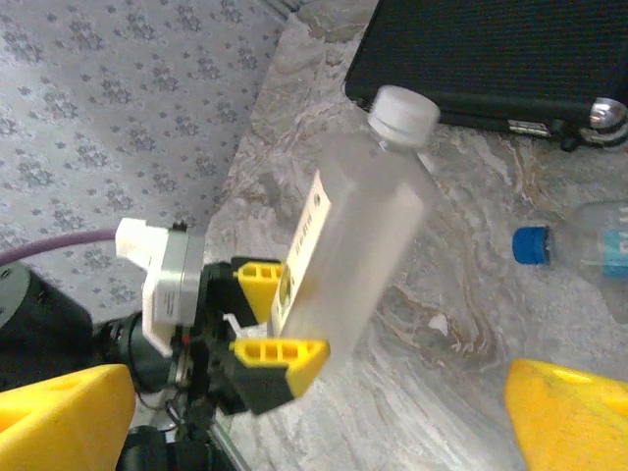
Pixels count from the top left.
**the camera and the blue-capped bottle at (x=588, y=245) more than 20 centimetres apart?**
Yes.

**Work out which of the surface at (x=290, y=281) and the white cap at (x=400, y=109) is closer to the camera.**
white cap at (x=400, y=109)

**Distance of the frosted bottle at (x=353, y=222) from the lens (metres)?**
0.20

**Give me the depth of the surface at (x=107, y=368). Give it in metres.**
0.09

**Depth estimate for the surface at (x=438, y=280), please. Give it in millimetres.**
386

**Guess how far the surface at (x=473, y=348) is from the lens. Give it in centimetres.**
35

